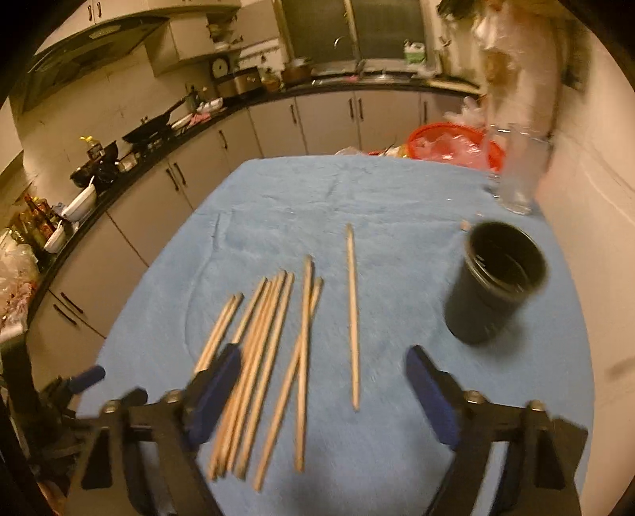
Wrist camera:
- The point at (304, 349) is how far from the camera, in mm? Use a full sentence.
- The camera is separated from the point at (304, 349) by 240 millimeters.
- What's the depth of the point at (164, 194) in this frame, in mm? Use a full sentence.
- The z-distance from the camera to the point at (164, 194) is 924 millimeters.
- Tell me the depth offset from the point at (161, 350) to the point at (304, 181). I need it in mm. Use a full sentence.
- The distance from the camera to the point at (304, 181) minus the distance to the point at (161, 350) comes out to 210 millimeters.
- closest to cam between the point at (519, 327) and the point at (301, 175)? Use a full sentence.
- In the comparison between the point at (519, 327) and the point at (301, 175), the closer to the camera is the point at (519, 327).
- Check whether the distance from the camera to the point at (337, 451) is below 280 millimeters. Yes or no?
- yes
